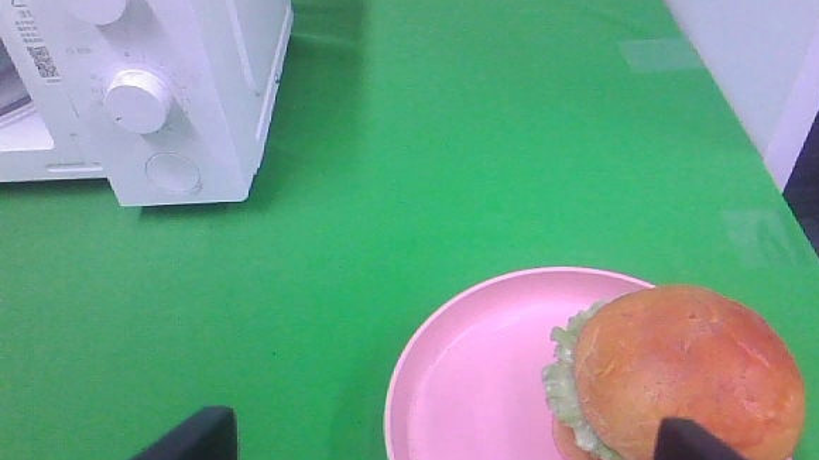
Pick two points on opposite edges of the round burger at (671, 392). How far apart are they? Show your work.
Real size ≈ 12.2 cm
Edge pixels: (554, 431), (791, 353)
Size in the image = √((791 − 554)² + (431 − 353)²) = 250 px
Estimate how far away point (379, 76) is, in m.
0.652
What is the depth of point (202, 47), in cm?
42.7
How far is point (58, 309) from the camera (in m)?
0.469
